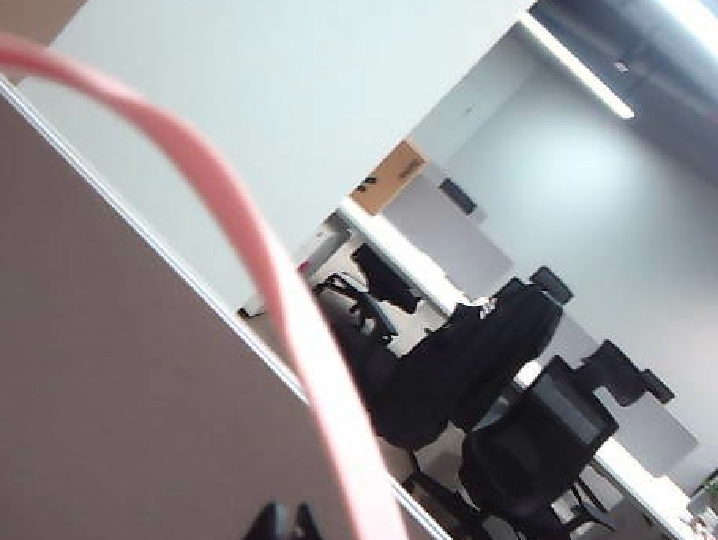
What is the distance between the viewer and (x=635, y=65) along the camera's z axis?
5.077 metres

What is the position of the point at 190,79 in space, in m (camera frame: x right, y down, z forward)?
(-0.441, -0.496, 1.842)

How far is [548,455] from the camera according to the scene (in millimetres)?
2994

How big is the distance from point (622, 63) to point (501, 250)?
2.244 metres

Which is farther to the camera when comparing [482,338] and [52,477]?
[482,338]

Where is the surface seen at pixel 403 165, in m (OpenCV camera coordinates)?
(0.217, -0.515, 3.496)

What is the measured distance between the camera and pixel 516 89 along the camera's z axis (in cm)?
539.5

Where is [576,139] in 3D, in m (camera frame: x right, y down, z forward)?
(1.612, -0.966, 5.300)

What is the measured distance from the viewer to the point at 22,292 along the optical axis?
503 mm

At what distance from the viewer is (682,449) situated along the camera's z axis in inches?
146.71

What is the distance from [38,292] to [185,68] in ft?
4.738

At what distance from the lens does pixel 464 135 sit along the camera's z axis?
17.953 feet

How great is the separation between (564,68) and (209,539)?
533.4cm

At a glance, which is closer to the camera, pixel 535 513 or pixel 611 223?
pixel 535 513

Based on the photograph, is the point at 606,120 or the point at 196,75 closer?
the point at 196,75

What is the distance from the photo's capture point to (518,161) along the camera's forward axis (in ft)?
17.689

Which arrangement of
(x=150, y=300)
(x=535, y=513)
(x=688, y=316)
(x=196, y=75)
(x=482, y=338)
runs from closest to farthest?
(x=150, y=300) < (x=196, y=75) < (x=482, y=338) < (x=535, y=513) < (x=688, y=316)

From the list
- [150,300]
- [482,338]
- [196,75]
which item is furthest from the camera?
[482,338]

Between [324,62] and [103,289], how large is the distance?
1.594 meters

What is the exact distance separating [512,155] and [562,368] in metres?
2.669

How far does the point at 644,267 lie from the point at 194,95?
4.202 meters

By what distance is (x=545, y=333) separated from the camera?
8.746 ft

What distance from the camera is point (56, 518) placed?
52.4cm
